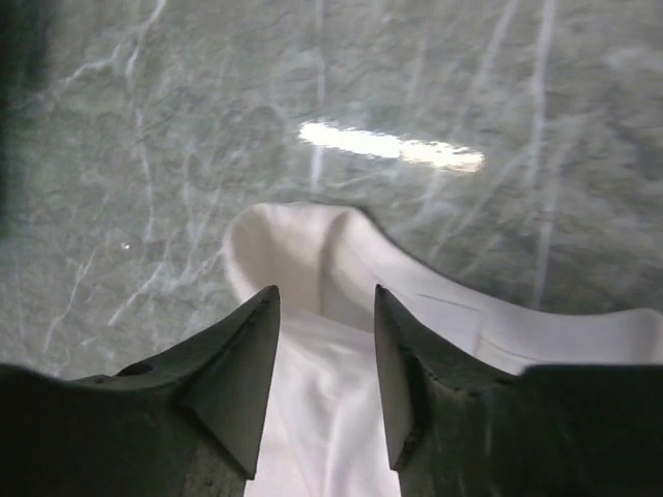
| the spot at (612, 98) camera distance | 5.8 inches. |
| the spot at (258, 123) distance from viewpoint | 8.5 inches. |
| the spot at (246, 448) depth value | 4.0 inches. |
| farther from viewpoint the spot at (47, 26) vs the spot at (329, 64) | The spot at (47, 26). |
| distance between the spot at (464, 237) and the spot at (258, 123) | 4.8 inches. |
| the spot at (125, 37) observed depth | 9.8 inches. |
| direct distance the spot at (612, 98)–the spot at (246, 448) | 6.7 inches. |
| the spot at (464, 237) distance from lens | 7.1 inches. |
